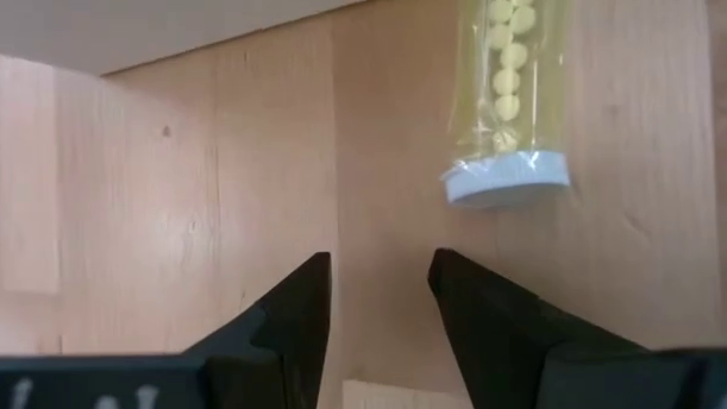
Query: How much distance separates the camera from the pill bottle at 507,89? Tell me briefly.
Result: Around 87 millimetres.
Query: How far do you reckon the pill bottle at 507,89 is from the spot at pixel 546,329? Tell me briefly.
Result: Around 52 millimetres, point to point.
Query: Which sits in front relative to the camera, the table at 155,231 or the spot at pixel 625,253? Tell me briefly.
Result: The spot at pixel 625,253 sits closer.
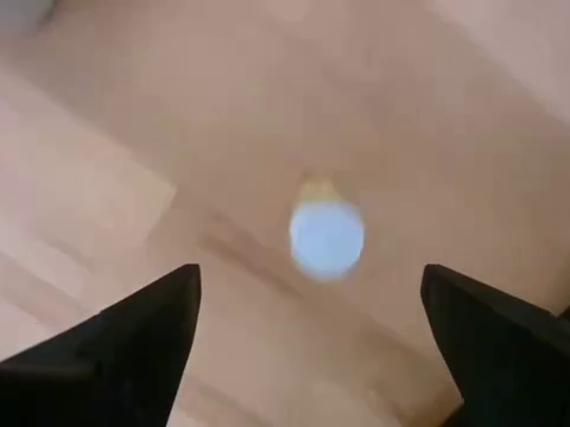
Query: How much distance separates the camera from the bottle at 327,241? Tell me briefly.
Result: Around 137 millimetres.
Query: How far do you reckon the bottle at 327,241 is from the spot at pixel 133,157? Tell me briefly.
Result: Around 117 millimetres, point to point.
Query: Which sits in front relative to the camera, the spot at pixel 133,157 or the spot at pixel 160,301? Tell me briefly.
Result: The spot at pixel 160,301 sits closer.
